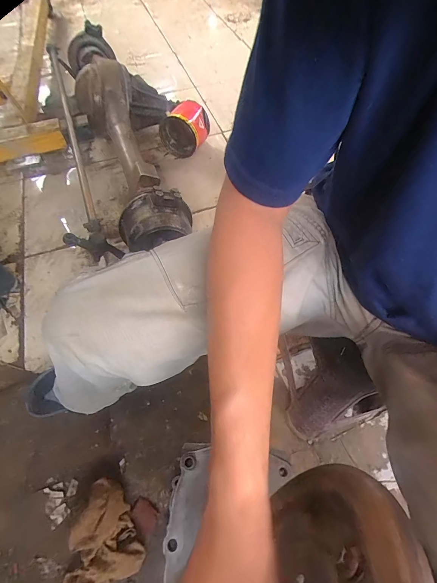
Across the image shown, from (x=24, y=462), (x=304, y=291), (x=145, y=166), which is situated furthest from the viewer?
(x=145, y=166)

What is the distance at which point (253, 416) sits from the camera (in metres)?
0.21

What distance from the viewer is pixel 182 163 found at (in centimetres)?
116.2

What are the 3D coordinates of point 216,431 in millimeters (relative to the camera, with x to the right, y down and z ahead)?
(-1, 99, 211)

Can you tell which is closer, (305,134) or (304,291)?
(305,134)

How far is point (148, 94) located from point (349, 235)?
1113 mm

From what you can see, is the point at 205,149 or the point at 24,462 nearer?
the point at 24,462

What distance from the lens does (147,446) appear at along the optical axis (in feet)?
2.10

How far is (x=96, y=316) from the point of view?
26.7 cm

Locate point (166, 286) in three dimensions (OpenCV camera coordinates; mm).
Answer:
(-50, -4, 282)

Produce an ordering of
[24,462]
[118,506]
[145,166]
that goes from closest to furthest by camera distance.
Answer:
[118,506]
[24,462]
[145,166]

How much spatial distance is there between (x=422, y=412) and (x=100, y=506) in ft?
1.82

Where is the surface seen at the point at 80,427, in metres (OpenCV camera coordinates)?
(-0.304, 0.299, 0.651)

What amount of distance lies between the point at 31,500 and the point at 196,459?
42.7cm

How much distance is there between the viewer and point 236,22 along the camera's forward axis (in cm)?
170.9

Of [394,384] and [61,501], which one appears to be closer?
[394,384]

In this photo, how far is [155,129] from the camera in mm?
1199

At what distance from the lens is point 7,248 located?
91.9cm

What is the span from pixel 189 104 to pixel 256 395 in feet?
3.91

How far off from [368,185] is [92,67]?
1151 mm

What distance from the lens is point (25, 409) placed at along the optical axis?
0.67m

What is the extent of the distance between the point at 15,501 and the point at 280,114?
802mm

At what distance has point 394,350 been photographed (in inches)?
14.73
